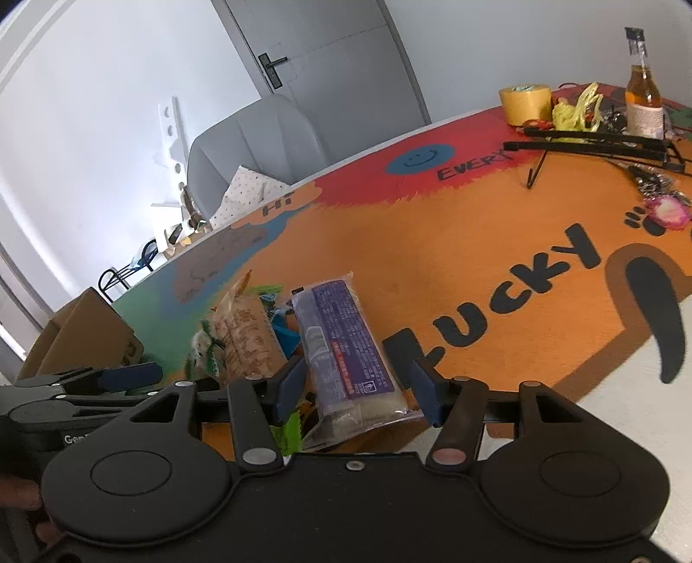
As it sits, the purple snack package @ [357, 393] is three centimetres tall.
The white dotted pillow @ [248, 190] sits ninety-eight centimetres from the camera.
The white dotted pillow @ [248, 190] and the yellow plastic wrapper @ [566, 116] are ninety-three centimetres apart.
